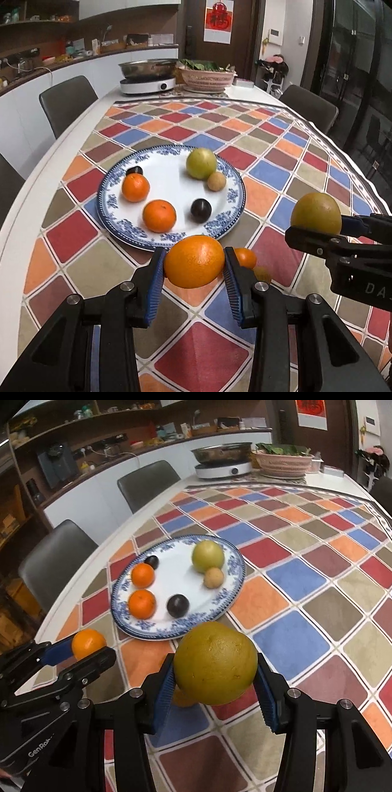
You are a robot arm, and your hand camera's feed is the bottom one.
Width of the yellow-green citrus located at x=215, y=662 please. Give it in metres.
Approx. 0.047 m.
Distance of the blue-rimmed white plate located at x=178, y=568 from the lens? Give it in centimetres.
Approx. 30.1 cm.
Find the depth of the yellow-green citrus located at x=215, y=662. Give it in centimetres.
Approx. 9.0 cm.
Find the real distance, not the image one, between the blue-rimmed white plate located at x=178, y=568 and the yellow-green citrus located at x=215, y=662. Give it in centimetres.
Approx. 23.8 cm.
